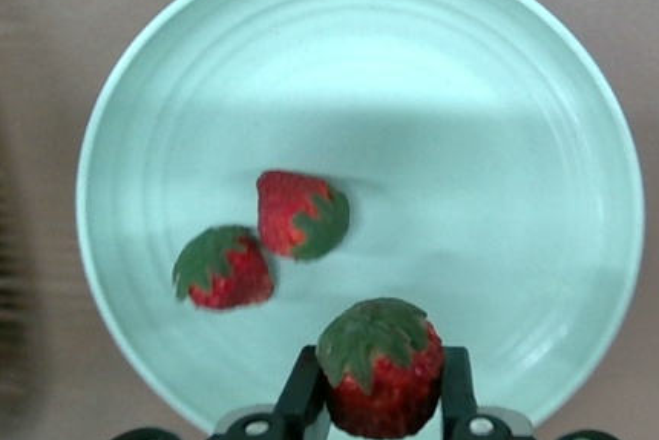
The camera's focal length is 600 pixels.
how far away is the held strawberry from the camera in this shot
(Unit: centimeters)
Approximately 13.9 cm.
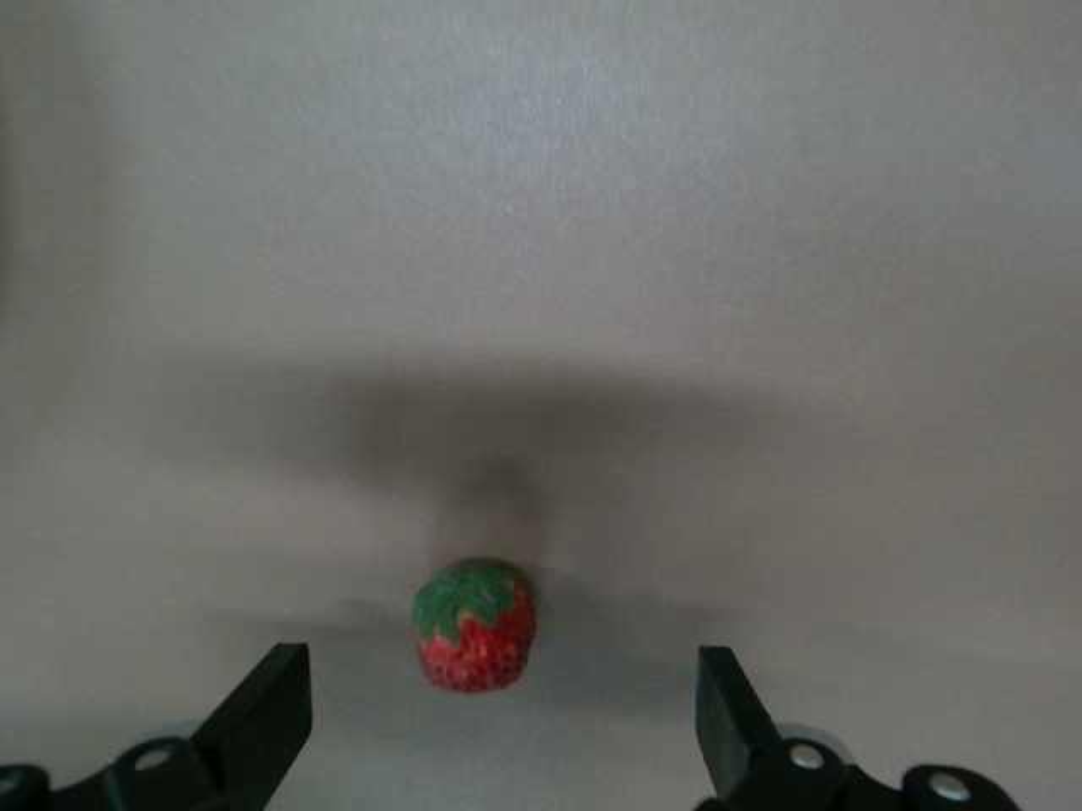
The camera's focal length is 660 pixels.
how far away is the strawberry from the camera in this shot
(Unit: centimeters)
Approximately 15.7 cm.
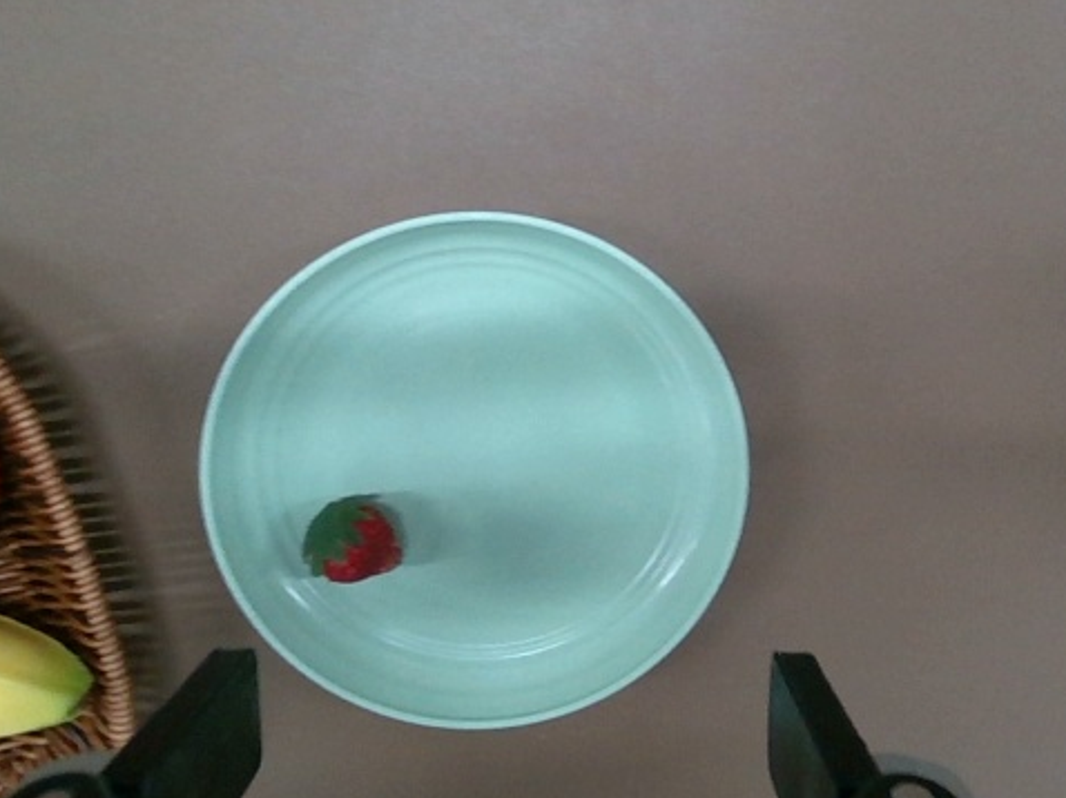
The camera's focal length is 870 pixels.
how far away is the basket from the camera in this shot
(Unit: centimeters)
Approximately 31.6 cm.
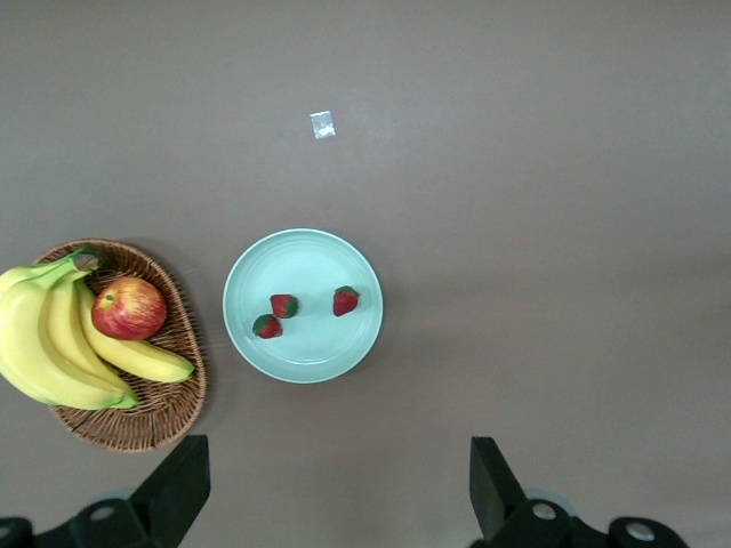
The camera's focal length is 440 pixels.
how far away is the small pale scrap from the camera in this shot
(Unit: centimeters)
Approximately 53.7 cm.
